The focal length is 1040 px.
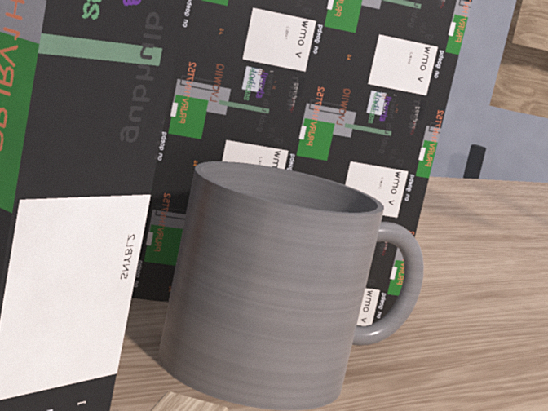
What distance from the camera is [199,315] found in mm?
469

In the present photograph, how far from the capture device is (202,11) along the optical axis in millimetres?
550

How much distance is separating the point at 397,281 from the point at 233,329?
17.9cm

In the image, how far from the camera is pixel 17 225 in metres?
0.310

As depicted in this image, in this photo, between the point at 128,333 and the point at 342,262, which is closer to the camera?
the point at 342,262

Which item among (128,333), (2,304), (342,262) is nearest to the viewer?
(2,304)

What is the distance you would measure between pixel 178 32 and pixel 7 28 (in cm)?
5.7

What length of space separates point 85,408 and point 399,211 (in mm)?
291

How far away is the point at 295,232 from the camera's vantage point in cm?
45.0

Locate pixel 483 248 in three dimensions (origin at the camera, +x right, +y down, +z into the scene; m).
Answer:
(0.186, 0.038, 0.915)

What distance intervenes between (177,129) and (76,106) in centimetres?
24.9

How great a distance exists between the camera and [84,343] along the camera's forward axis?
347 millimetres

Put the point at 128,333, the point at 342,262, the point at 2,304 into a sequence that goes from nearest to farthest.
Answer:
the point at 2,304 → the point at 342,262 → the point at 128,333

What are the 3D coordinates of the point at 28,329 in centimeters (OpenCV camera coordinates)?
(-7.6, 3.9, 32.6)

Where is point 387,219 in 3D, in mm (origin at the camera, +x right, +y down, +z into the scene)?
(66, 8, 603)

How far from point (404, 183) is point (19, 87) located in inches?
13.12

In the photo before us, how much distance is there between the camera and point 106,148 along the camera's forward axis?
1.080ft

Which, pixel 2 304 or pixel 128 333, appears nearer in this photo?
pixel 2 304

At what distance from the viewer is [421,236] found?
911 mm

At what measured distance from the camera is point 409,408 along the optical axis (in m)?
0.503

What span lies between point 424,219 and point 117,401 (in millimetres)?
589

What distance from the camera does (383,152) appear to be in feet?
1.943
